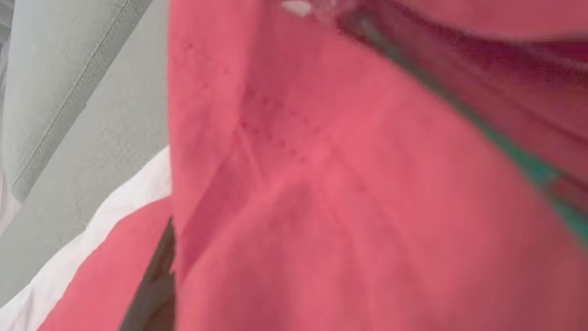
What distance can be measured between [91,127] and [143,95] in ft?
0.24

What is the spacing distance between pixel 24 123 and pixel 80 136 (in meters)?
0.32

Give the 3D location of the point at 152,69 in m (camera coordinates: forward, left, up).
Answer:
(0.230, 0.077, 0.053)

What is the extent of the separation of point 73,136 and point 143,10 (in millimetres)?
212

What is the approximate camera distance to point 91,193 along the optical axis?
0.22 metres

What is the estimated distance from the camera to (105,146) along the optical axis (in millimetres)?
236

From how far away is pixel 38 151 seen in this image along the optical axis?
1.661ft

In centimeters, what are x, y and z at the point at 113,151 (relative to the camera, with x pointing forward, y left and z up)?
(22.3, 9.8, 0.8)

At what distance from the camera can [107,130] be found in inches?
9.63

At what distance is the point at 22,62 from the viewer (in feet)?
1.86

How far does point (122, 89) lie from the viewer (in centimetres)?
25.2

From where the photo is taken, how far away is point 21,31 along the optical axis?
635 mm

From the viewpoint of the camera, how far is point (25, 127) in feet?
1.69

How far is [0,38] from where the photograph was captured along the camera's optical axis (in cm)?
320.1

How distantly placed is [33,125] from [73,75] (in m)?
0.10

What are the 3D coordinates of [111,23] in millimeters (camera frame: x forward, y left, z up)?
(456, 201, 160)
